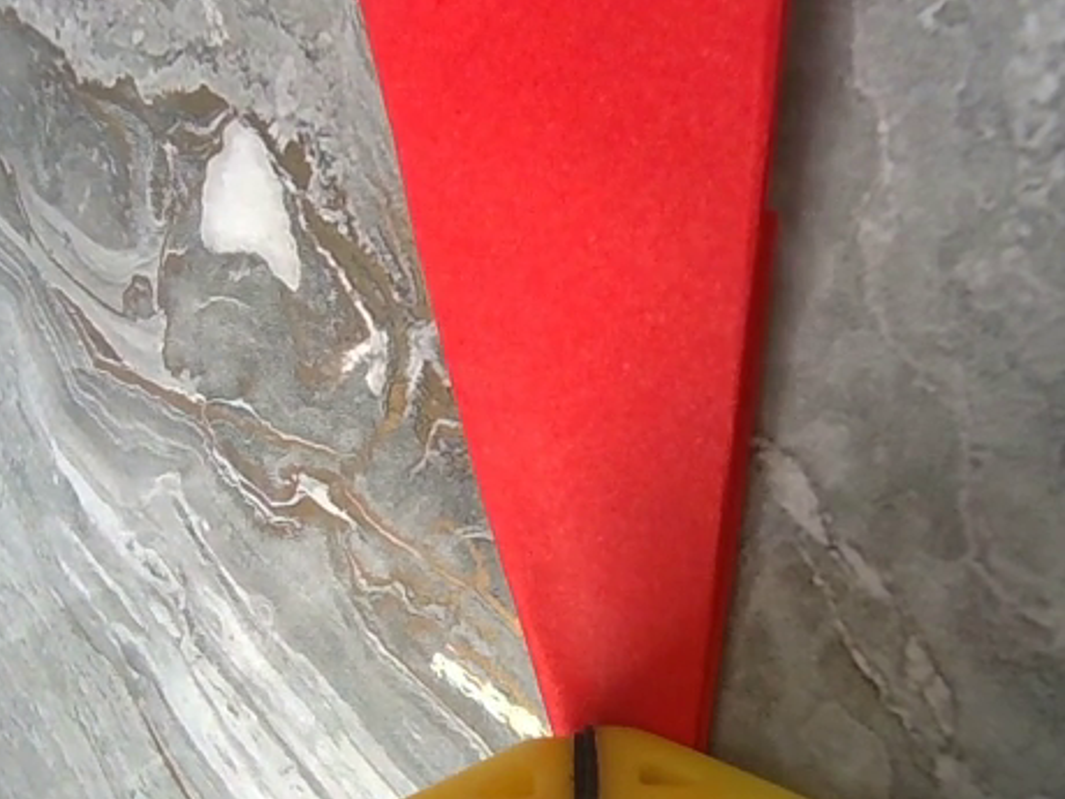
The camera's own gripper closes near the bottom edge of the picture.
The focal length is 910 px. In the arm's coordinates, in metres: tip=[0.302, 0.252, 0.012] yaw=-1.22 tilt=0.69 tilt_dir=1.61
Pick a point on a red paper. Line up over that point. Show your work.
Red paper: pixel (577, 33)
Where the gripper would land: (606, 766)
Offset right in the picture ≈ 0.004 m
Offset up in the picture ≈ 0.071 m
Picture right, in the arm's axes = (cos(yaw), sin(yaw)) = (cos(-1.22), sin(-1.22)) = (0.344, -0.939)
Picture up, in the arm's axes = (-sin(yaw), cos(yaw)) = (0.939, 0.344)
Move = offset right × picture right + offset up × picture up = 0.004 × (0.344, -0.939) + 0.071 × (0.939, 0.344) = (0.068, 0.021) m
Goal = tip + move = (0.302, 0.252) + (0.068, 0.021) = (0.370, 0.273) m
Length of the move = √(0.068² + 0.021²) = 0.071 m
Lined up already (within 0.02 m)? 0.071 ≥ 0.02, so no
